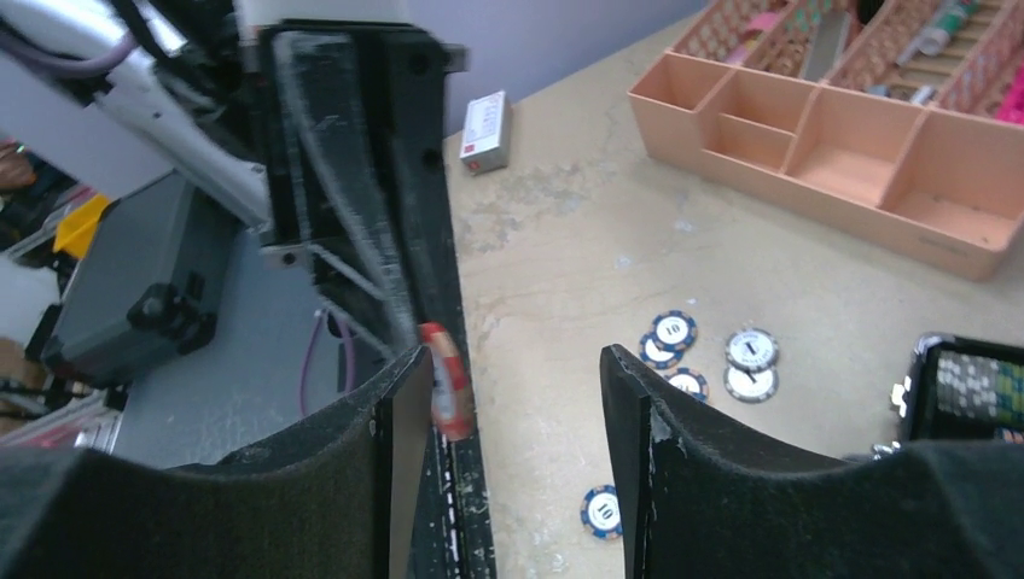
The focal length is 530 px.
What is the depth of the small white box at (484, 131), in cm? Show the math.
True size ≈ 6.2 cm
Edge pixels: (463, 131), (509, 133)
Apparent size = √((509 − 463)² + (133 − 131)²) = 46 px
Distance from the camera = focal length × true size / apparent size = 530 × 6.2 / 46 = 71.4 cm
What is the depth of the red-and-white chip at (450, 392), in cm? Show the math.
True size ≈ 3.6 cm
Edge pixels: (441, 326), (457, 439)
Apparent size = √((457 − 441)² + (439 − 326)²) = 114 px
Distance from the camera = focal length × true size / apparent size = 530 × 3.6 / 114 = 16.7 cm
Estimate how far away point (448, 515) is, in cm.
46.0
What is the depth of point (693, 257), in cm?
49.4
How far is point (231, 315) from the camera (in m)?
0.744
